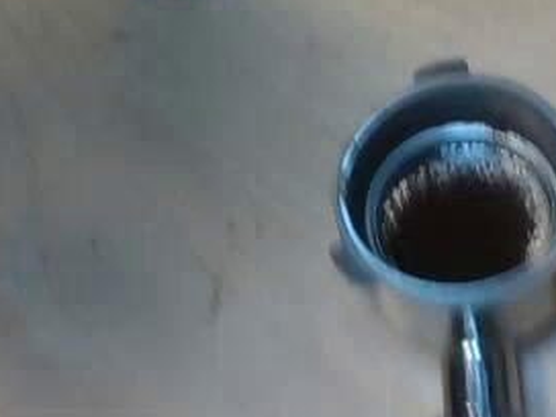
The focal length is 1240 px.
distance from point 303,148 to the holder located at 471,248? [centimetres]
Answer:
6.7 cm
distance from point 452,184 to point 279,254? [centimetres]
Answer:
5.4 cm
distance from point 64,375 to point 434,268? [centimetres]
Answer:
10.8 cm
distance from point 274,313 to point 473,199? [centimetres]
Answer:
6.3 cm
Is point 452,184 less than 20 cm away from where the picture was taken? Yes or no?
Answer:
no
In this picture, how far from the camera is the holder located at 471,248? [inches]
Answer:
The depth is 12.0 in.
